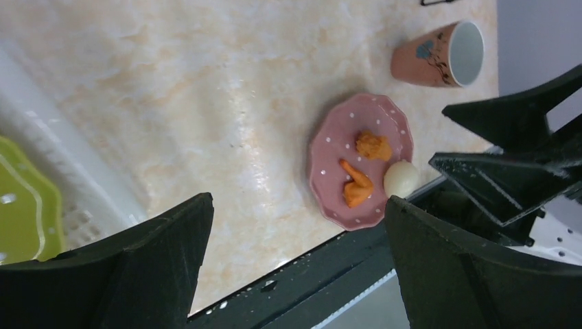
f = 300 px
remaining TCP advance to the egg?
18.6 centimeters
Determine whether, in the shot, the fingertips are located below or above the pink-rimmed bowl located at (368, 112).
Below
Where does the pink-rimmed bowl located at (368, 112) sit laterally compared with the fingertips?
Right by 10.4 centimeters
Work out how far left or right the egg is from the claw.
Right by 15.6 centimeters
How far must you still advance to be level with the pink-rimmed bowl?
25.1 centimeters
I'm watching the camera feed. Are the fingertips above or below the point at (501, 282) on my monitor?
Above
